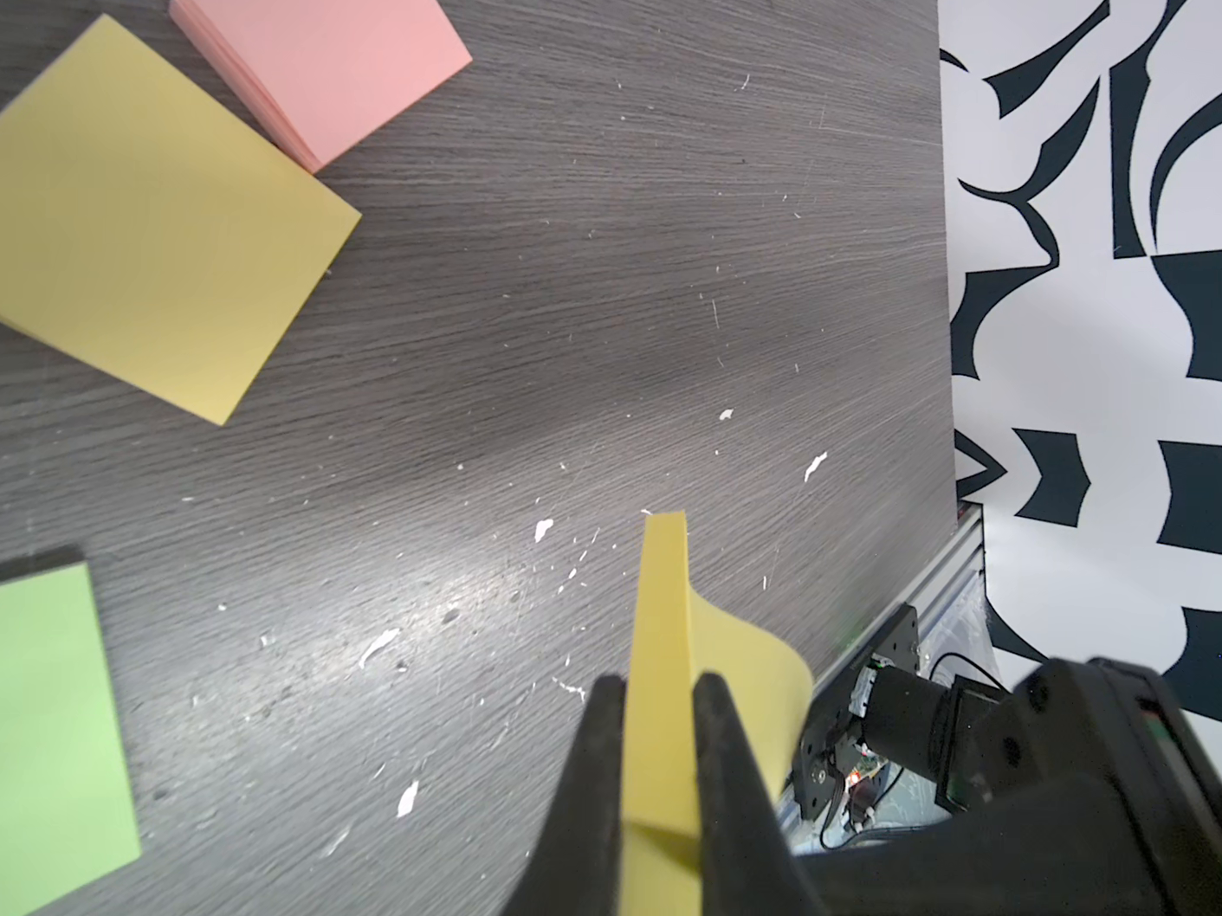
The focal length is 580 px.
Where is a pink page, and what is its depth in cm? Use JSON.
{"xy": [323, 10], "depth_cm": 18.0}
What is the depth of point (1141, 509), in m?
0.59
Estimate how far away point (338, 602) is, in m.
0.20
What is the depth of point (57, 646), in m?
0.15
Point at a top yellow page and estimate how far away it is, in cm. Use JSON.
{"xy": [121, 223], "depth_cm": 15.2}
